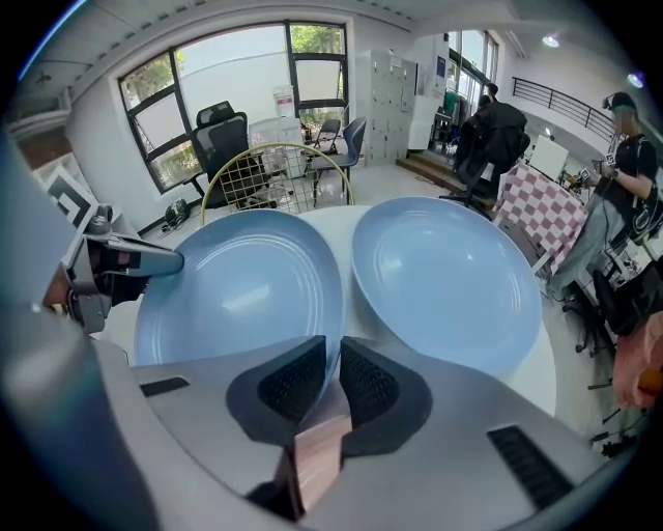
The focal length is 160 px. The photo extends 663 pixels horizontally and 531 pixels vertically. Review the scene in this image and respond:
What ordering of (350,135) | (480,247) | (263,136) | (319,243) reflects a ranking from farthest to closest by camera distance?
(263,136) > (350,135) > (480,247) > (319,243)

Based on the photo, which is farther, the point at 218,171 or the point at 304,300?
the point at 218,171

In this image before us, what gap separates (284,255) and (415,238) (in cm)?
17.9

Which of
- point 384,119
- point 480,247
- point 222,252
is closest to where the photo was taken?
point 222,252

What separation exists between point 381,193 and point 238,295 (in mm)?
1906

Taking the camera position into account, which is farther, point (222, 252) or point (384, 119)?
point (384, 119)

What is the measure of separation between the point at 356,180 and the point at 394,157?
1099 mm

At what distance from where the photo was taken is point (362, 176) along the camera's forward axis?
2089 millimetres

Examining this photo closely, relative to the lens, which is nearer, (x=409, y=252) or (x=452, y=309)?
(x=452, y=309)

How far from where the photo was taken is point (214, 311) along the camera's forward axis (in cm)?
13.6

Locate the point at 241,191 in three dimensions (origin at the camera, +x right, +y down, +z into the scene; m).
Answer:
(-0.726, -0.550, 1.084)

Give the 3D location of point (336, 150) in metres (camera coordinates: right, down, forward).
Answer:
(0.028, -1.364, 1.723)

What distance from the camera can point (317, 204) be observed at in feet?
5.344

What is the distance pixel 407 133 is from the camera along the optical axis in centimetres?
211.4

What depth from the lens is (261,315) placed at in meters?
0.136

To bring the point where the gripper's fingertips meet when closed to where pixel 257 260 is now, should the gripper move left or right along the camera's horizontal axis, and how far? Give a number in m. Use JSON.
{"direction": "left", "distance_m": 0.071}

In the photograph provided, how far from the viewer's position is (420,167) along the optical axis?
6.897ft

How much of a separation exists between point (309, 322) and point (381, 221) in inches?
6.60

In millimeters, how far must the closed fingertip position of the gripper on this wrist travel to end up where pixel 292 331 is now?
35

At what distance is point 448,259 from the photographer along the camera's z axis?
18.4 cm

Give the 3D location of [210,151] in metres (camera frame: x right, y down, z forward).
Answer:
(-1.091, -0.968, 1.017)

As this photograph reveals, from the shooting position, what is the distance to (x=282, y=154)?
146.9cm

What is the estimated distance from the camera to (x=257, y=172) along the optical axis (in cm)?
119.9

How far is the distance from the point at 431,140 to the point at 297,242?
13.774 ft

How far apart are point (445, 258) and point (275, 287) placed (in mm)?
212

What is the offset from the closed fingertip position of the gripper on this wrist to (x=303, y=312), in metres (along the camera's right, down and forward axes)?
(-0.019, -0.009, 0.023)
